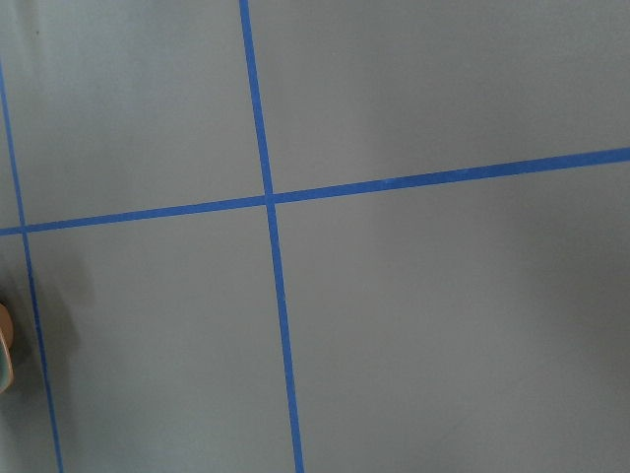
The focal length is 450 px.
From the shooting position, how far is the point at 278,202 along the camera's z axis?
462mm

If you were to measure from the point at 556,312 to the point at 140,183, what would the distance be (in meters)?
0.452

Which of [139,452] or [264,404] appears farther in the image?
[139,452]

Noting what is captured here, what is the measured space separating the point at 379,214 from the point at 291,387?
207 mm

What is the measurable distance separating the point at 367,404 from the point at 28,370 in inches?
20.53

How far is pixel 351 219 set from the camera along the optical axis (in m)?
0.431

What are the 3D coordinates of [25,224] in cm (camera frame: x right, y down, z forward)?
(-40.4, -1.5, 63.0)

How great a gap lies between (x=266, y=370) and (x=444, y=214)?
0.251 meters

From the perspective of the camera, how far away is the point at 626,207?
340 millimetres

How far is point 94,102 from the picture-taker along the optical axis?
0.550 meters

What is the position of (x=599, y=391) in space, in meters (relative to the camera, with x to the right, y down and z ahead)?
(0.227, 0.125, 0.360)

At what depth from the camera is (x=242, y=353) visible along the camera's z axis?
0.500m

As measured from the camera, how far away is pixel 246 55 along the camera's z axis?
45.8 cm

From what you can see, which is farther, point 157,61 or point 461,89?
point 157,61

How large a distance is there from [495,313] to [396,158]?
160 millimetres

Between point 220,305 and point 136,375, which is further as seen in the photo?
point 136,375

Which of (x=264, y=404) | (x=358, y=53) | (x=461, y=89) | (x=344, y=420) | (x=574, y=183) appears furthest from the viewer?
(x=264, y=404)

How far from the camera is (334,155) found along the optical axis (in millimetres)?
431

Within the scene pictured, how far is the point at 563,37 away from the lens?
34.5 cm

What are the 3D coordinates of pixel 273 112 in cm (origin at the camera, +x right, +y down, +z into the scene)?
(-4.2, -12.2, 45.3)

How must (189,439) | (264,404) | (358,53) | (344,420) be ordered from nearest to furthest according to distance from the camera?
1. (358,53)
2. (344,420)
3. (264,404)
4. (189,439)

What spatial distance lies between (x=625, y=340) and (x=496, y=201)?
0.144 m

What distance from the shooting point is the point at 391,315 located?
16.72 inches
